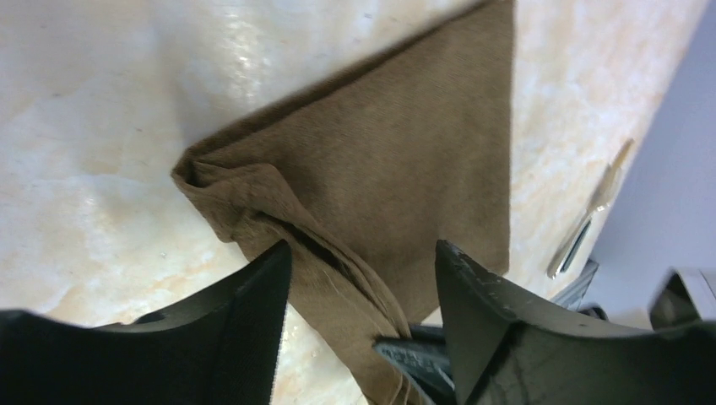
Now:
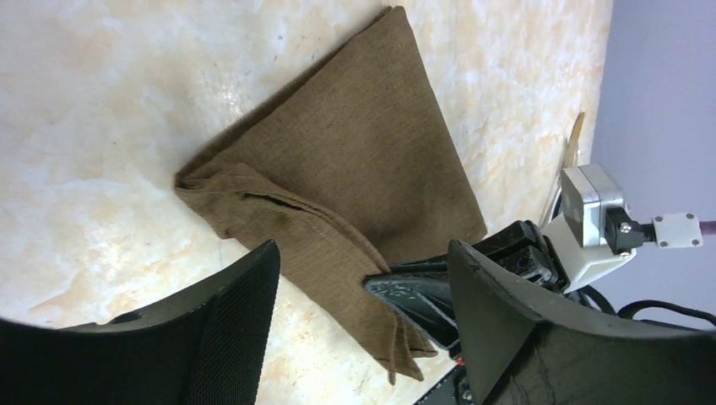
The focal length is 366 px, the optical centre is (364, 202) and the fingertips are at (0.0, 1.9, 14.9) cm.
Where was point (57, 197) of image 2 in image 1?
[54, 194]
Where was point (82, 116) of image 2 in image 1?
[101, 90]
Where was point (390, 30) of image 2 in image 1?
[493, 25]
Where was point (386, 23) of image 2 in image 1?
[490, 14]
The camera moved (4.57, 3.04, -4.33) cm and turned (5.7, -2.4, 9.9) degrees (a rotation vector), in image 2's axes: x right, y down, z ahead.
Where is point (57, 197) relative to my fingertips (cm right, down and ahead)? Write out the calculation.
Same point in image 1: (54, 194)
Lens distortion: small
Without the rotation = (54, 194) rotated by (-5.7, 2.4, -9.9) degrees = (83, 281)
Parallax in y = 281 - 197 = 84 px
Pixels from centre = 281 - 202 = 79 px
Depth = (focal length * move down - pixels from centre * move ahead) / parallax = (366 * 3.04 - 79 * (-4.33)) / 84 = (1112.64 - (-342.07)) / 84 = 1454.71 / 84 = 17.3 cm
Right of the camera ≈ -14.7 cm
Down from the camera ≈ -0.3 cm
From the fingertips = (right, down, depth) - fingertips = (-14.7, -0.3, 17.3) - (0.0, 1.9, 14.9) = (-14.7, -2.2, 2.4) cm
Between the fingers? no
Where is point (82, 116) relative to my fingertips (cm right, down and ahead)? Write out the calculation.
Same point in image 1: (101, 90)
Lens distortion: small
Without the rotation = (101, 90) rotated by (-5.7, 2.4, -9.9) degrees = (117, 174)
Parallax in y = 174 - 116 = 58 px
Pixels from centre = 174 - 202 = -28 px
Depth = (focal length * move down - pixels from centre * move ahead) / parallax = (366 * 3.04 - (-28) * (-4.33)) / 58 = (1112.64 - 121.24) / 58 = 991.4 / 58 = 17.1 cm
Right of the camera ≈ -13.4 cm
Down from the camera ≈ -4.1 cm
From the fingertips = (right, down, depth) - fingertips = (-13.4, -4.1, 17.1) - (0.0, 1.9, 14.9) = (-13.4, -6.0, 2.2) cm
Between the fingers? no
